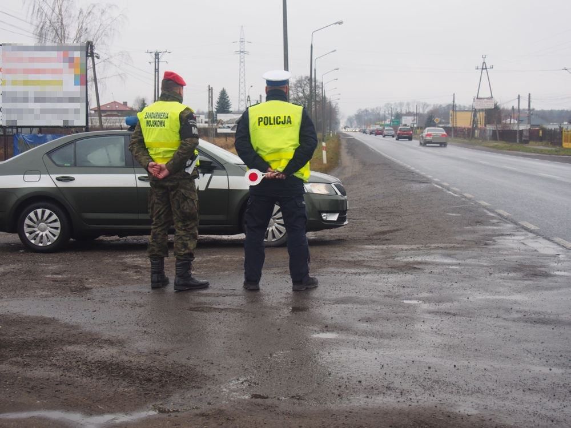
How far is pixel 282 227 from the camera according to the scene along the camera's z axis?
8.91 metres

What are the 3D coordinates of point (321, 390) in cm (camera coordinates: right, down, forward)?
(19, 90, 378)

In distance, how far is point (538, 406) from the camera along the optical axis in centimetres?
355

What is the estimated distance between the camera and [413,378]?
3.95 metres

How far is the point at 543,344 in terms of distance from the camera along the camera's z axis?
4.60 meters

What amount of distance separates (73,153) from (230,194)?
1989 mm

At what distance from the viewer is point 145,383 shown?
3.90 m

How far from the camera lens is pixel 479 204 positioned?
46.7ft

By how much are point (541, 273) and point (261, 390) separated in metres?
4.21

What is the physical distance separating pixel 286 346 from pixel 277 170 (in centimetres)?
200

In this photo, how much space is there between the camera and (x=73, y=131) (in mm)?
36594

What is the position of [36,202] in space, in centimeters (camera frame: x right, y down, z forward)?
(-296, -13, 880)

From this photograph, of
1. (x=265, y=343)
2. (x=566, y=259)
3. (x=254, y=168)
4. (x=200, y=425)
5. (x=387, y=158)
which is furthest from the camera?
(x=387, y=158)

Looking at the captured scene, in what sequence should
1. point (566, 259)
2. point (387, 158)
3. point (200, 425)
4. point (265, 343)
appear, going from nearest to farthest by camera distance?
1. point (200, 425)
2. point (265, 343)
3. point (566, 259)
4. point (387, 158)

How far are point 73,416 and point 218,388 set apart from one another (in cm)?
74

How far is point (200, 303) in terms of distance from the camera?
19.0 ft

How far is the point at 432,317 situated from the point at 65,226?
5055 millimetres

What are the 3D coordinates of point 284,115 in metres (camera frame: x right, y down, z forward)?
(-0.01, -0.82, 6.14)

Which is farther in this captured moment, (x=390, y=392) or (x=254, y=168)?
(x=254, y=168)

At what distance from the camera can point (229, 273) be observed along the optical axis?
7238 millimetres

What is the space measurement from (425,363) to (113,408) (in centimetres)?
175

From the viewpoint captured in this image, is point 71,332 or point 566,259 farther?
point 566,259

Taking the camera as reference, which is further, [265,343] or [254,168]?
[254,168]
